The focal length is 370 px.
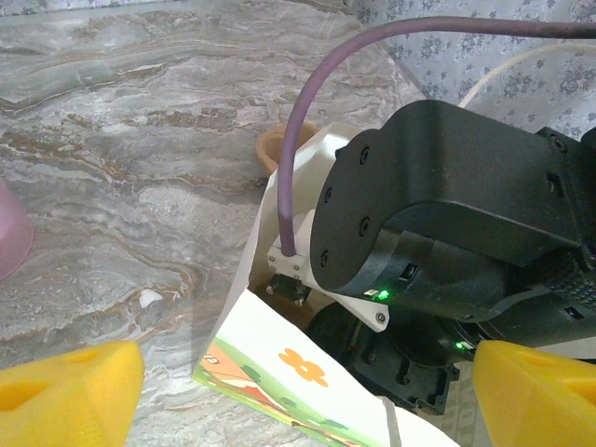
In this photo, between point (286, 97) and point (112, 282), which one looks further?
point (286, 97)

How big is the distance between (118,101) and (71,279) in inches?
9.51

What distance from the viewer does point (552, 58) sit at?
57.2 centimetres

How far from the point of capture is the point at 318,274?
13.5cm

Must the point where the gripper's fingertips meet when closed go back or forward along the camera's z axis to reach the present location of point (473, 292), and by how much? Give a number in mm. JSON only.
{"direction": "forward", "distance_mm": 26}

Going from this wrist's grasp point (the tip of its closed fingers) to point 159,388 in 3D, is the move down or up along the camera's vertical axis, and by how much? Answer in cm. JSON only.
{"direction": "down", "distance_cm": 12.1}

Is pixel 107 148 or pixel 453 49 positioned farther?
pixel 453 49

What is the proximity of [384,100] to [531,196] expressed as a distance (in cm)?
58.7

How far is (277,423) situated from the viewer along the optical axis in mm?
361

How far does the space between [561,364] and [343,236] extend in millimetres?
67

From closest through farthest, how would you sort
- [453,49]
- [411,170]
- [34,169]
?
[411,170]
[34,169]
[453,49]

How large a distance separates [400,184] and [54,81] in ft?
1.702

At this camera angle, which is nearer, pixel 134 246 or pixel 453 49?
pixel 134 246

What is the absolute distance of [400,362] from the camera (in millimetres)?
203

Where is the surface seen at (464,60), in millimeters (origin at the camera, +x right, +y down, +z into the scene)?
(303, -308, 679)

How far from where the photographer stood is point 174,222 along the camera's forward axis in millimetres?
421

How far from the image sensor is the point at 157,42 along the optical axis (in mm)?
536

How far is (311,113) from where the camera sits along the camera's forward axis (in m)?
0.572

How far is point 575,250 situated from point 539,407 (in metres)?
0.053

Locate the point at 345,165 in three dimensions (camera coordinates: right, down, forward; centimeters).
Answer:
(1.6, -2.2, 13.6)

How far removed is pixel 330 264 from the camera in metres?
0.127

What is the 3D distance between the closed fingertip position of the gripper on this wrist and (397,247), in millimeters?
40

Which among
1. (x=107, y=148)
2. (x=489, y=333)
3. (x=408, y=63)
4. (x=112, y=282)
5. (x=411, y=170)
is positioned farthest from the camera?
(x=408, y=63)

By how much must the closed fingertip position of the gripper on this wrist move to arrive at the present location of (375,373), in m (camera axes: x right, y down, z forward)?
(0.038, 0.045, 0.101)

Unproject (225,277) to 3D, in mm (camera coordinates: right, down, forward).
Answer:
(-86, 60, 411)

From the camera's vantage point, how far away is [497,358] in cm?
8.2

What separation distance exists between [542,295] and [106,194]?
420mm
